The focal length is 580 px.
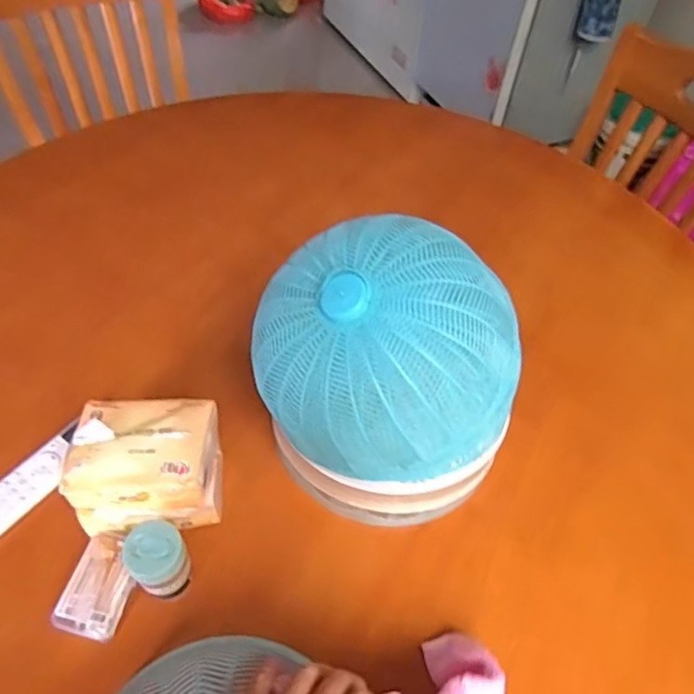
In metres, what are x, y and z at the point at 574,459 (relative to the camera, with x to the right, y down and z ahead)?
(0.246, 0.121, 0.628)

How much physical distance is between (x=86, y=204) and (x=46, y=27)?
58.2 cm

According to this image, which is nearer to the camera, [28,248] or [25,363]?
[25,363]

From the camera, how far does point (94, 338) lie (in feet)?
2.460

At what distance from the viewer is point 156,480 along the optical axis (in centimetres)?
50.5

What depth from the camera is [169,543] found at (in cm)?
48.5

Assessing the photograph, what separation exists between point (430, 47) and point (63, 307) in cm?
190.6

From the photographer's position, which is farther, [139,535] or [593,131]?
[593,131]

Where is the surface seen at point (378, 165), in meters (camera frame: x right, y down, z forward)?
(0.049, -0.288, 0.919)

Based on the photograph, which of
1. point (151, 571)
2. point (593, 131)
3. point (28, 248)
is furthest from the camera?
point (593, 131)

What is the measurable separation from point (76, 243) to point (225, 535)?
49.5 centimetres

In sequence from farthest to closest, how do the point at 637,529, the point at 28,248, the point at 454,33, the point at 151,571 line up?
the point at 454,33
the point at 28,248
the point at 637,529
the point at 151,571

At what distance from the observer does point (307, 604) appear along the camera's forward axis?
21.40 inches

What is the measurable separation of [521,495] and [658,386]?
240mm

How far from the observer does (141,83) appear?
1.322m

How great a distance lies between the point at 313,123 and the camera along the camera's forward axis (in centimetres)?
97.7

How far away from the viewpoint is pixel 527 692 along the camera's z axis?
1.654 feet

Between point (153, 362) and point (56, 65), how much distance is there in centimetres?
87.5

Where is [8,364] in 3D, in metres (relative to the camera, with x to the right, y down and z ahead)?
(-0.416, 0.021, 0.713)

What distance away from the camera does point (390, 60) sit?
2.400 metres

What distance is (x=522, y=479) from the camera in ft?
2.017

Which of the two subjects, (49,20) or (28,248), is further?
(49,20)

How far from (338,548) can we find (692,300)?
58.6cm
